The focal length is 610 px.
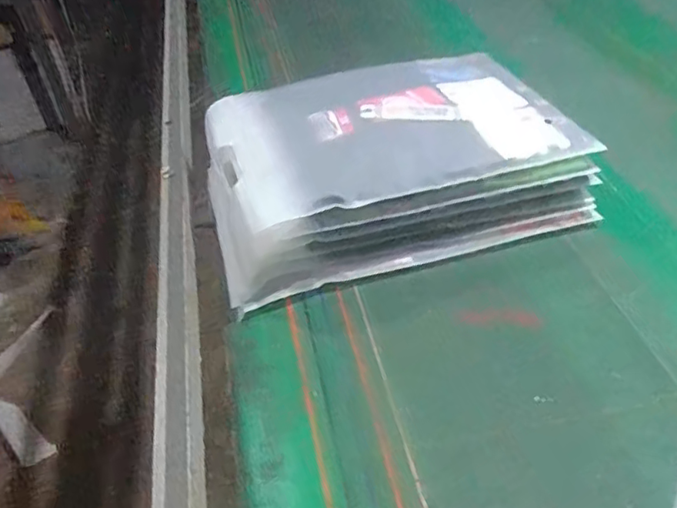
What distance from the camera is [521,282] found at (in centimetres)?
56.7

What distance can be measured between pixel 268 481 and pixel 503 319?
24.2 cm

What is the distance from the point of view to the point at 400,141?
595 mm

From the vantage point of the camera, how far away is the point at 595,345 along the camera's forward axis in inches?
19.47

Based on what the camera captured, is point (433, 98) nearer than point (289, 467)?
No

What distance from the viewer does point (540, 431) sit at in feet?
1.467

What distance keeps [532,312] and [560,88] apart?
631mm

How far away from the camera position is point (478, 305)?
0.545 metres

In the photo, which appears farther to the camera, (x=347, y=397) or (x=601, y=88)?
(x=601, y=88)

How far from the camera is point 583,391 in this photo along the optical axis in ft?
1.520

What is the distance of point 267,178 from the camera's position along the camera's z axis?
21.62 inches

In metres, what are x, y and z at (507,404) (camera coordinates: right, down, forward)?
(0.130, 0.116, 0.468)

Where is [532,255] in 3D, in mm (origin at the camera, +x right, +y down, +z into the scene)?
(189, 2, 591)

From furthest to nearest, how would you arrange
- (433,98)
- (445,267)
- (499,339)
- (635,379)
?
(433,98) > (445,267) > (499,339) > (635,379)

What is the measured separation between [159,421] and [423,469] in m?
0.221

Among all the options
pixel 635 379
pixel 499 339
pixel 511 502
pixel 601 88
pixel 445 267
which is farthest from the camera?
pixel 601 88

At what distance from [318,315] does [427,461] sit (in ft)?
0.540

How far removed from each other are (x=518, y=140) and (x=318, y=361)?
0.941ft

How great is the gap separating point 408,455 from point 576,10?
50.55 inches

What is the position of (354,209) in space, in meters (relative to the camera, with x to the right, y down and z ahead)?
(0.014, -0.039, 0.533)

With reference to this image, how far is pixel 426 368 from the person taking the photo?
1.630 feet

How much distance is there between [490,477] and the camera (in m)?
0.423

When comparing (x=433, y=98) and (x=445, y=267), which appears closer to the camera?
(x=445, y=267)
